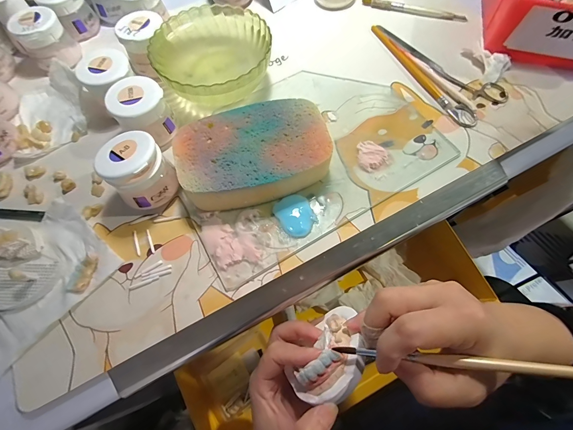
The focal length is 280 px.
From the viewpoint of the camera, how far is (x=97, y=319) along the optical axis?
0.750 ft

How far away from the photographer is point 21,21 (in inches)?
12.32

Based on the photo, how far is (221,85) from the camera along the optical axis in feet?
0.881

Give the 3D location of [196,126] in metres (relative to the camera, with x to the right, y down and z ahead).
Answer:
(-0.082, -0.081, 0.262)

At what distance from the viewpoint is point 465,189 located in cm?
28.1

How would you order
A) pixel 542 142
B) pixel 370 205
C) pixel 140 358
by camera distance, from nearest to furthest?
pixel 140 358 → pixel 370 205 → pixel 542 142

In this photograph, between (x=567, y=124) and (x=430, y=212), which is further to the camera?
(x=567, y=124)

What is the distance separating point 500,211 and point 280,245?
0.424 metres

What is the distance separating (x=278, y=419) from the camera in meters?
0.217

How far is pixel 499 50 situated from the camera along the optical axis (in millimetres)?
333

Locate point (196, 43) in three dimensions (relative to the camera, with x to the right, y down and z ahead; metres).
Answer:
(-0.104, -0.197, 0.330)

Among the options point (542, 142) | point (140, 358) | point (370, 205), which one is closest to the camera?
point (140, 358)

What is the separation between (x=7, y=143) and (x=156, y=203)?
0.602ft

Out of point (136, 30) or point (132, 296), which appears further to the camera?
point (136, 30)

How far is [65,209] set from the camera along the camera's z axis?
0.846 feet

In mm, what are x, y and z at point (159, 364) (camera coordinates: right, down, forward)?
(-100, 118, 222)

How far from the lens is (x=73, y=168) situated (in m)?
0.291

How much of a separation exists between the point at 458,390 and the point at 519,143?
0.836 ft

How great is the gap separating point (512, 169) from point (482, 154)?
36 mm

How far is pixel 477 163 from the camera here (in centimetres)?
28.2

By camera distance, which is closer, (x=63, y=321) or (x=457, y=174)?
(x=63, y=321)

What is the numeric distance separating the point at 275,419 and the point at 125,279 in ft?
0.549

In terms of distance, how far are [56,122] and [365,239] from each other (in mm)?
351
